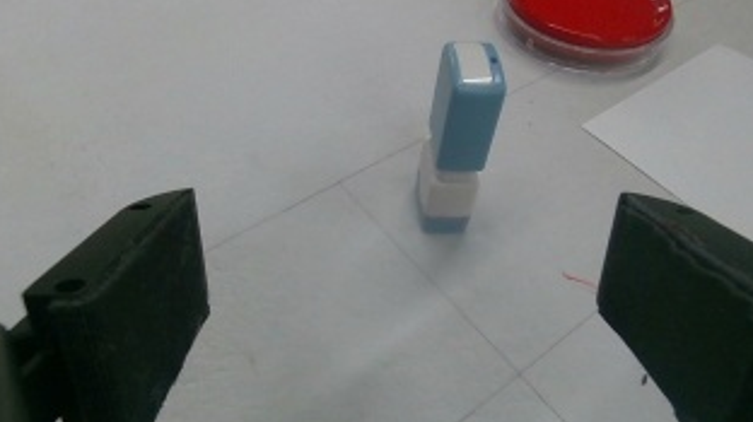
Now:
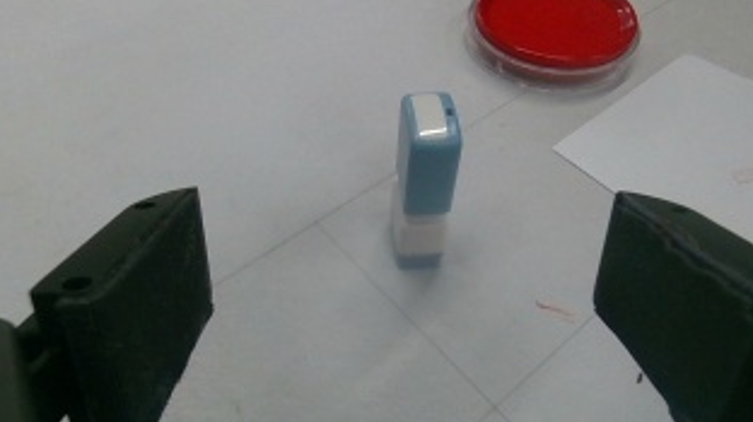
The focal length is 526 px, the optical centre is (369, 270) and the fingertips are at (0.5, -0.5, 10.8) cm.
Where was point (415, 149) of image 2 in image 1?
[457, 96]
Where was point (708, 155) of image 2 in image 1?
[740, 143]
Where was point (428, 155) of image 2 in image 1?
[469, 103]
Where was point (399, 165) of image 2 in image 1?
[434, 120]
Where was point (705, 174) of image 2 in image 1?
[737, 161]
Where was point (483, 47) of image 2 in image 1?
[515, 23]
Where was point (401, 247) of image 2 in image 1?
[428, 208]
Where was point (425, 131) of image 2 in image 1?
[468, 79]
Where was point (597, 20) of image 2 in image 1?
[630, 3]
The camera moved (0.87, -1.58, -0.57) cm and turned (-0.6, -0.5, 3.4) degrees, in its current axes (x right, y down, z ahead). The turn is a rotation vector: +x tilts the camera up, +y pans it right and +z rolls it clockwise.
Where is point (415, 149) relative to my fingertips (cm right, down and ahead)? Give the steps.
In image 1: (457, 96)
Lens distortion: small
Corrected for the turn = (457, 96) rotated by (0.6, 0.5, -3.4) degrees = (451, 85)
Shift in y = 85 - 149 = -64 px
Pixels from centre = 85 - 270 = -185 px
Depth = (focal length × move down - pixels from centre × move ahead) / shift = (526 × (-1.58) - (-185) × (-0.57)) / (-64) = (-831.08 - 105.45) / (-64) = -936.53 / (-64) = 14.6 cm
Right of the camera = (x - centre x) × depth / focal length = (415 - 369) × 14.6 / 526 = 1.3 cm
Down from the camera = (y - centre y) × depth / focal length = (149 - 270) × 14.6 / 526 = -3.4 cm
Offset = (right, down, depth) - fingertips = (1.3, -3.4, 14.6) - (0.5, -0.5, 10.8) = (0.8, -2.9, 3.8) cm
Between the fingers? no
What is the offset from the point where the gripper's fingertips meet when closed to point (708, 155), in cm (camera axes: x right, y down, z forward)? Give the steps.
In image 1: (740, 143)
Lens distortion: small
Corrected for the turn = (740, 143) rotated by (0.6, 0.5, -3.4) degrees = (740, 114)
Shift in y = 114 - 155 = -41 px
Pixels from centre = 114 - 270 = -156 px
Depth = (focal length × move down - pixels from centre × move ahead) / shift = (526 × (-1.58) - (-156) × (-0.57)) / (-41) = (-831.08 - 88.92) / (-41) = -920 / (-41) = 22.4 cm
Right of the camera ≈ 14.6 cm
Down from the camera ≈ -5.0 cm
Offset = (right, down, depth) - fingertips = (14.6, -5.0, 22.4) - (0.5, -0.5, 10.8) = (14.1, -4.5, 11.6) cm
Between the fingers? no
